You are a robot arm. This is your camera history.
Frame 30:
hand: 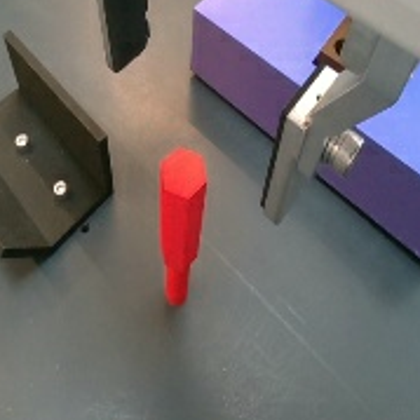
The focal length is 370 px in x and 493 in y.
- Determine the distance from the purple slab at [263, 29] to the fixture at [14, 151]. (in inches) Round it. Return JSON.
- {"estimate_in": 8}
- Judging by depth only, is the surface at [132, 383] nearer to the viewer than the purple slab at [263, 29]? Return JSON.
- {"estimate": true}
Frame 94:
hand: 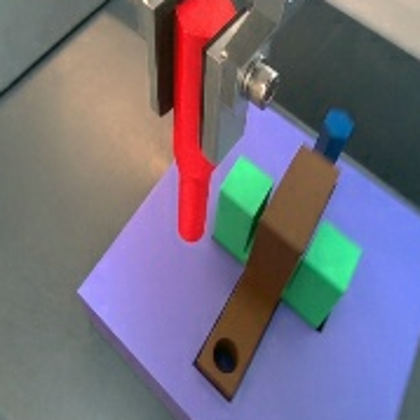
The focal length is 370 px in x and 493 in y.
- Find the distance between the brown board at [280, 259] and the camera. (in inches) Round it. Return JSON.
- {"estimate_in": 10}
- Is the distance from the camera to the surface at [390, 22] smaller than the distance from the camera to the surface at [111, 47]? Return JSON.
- {"estimate": true}
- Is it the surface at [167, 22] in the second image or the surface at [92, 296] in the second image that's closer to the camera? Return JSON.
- {"estimate": "surface at [167, 22] in the second image"}
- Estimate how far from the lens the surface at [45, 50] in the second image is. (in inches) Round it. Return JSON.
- {"estimate_in": 18}
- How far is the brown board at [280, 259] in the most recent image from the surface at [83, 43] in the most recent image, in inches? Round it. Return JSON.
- {"estimate_in": 14}
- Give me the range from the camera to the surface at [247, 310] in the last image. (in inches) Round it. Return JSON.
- {"estimate_in": 11}
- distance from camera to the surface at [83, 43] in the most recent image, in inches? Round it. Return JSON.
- {"estimate_in": 19}
